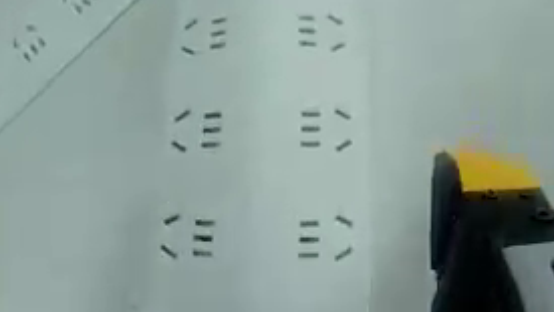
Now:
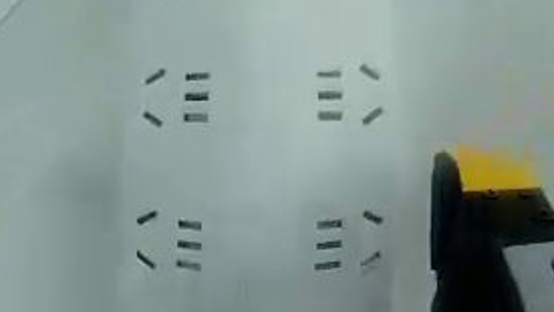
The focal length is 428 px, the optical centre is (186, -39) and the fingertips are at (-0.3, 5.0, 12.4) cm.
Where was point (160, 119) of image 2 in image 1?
[184, 146]
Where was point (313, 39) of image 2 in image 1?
[299, 89]
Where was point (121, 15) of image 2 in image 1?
[157, 73]
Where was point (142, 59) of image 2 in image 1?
[172, 103]
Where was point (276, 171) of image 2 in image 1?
[268, 184]
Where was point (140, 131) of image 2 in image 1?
[168, 156]
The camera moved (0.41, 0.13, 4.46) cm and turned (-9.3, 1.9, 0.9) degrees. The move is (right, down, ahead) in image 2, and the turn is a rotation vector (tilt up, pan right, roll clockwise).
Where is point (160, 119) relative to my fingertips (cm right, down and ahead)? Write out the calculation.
Match in image 1: (184, 146)
Lens distortion: too large to triangulate
Estimated depth ≈ 13.3 cm
Right of the camera ≈ -0.9 cm
Down from the camera ≈ 5.2 cm
From the fingertips = (right, down, depth) − fingertips = (-0.9, 5.2, 13.3) − (-0.3, 5.0, 12.4) = (-0.6, 0.2, 0.9) cm
Between the fingers? maybe
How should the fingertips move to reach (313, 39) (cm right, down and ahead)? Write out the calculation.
Match in image 1: (299, 89)
Lens distortion: too large to triangulate
Estimated depth ≈ 13.8 cm
Right of the camera ≈ 4.3 cm
Down from the camera ≈ 2.6 cm
From the fingertips = (right, down, depth) − fingertips = (4.3, 2.6, 13.8) − (-0.3, 5.0, 12.4) = (4.6, -2.4, 1.4) cm
Between the fingers? no
